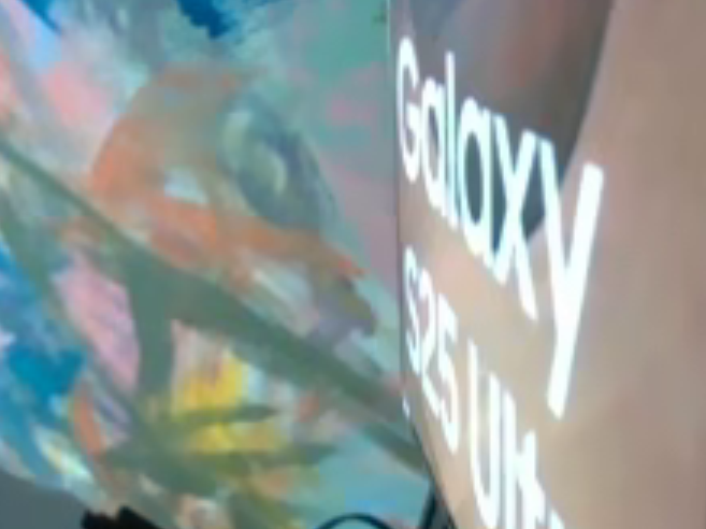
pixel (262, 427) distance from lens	1273 millimeters
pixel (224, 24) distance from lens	906 millimeters
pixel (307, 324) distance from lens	1124 millimeters
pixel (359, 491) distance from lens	1308 millimeters
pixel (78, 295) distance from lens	1209 millimeters
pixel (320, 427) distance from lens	1238 millimeters
